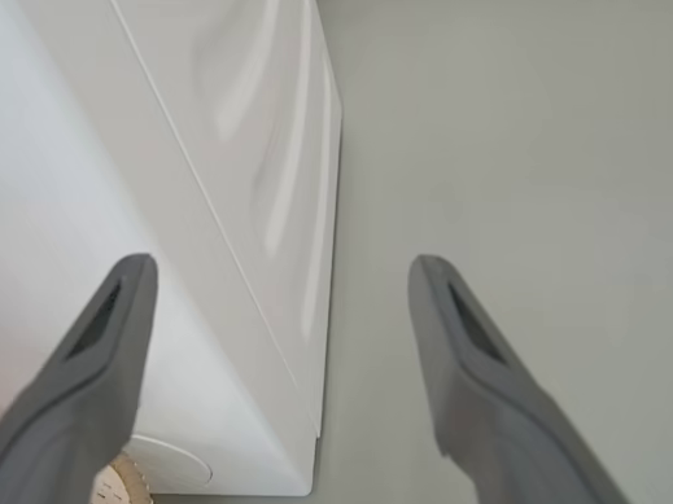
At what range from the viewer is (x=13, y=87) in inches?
6.99

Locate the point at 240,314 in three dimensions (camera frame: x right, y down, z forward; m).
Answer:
(-0.049, 0.031, 0.323)

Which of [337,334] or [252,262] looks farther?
[337,334]

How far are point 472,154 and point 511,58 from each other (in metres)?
0.155

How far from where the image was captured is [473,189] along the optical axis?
606mm

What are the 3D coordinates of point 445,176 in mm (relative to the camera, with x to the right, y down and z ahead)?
(104, -73, 622)

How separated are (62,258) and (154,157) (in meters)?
0.055

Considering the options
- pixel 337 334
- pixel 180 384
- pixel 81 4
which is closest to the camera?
pixel 81 4

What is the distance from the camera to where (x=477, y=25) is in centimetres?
76.4

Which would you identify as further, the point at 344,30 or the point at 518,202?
the point at 344,30

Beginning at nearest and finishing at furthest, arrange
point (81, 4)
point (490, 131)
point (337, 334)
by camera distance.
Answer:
point (81, 4)
point (337, 334)
point (490, 131)

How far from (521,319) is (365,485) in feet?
0.563

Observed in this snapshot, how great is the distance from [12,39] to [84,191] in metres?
0.062

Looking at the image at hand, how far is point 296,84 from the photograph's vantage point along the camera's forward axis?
0.486 meters

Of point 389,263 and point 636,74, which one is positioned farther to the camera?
point 636,74

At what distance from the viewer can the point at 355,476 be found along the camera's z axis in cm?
46.1

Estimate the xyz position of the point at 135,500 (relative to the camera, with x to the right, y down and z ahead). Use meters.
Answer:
(-0.103, 0.127, 0.332)

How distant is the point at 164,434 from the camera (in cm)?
36.4

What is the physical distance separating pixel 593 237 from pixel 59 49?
474mm

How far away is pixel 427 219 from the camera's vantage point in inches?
23.31

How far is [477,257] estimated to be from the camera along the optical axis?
1.833 ft

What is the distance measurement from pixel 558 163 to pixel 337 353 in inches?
10.68

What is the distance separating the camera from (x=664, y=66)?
0.657m
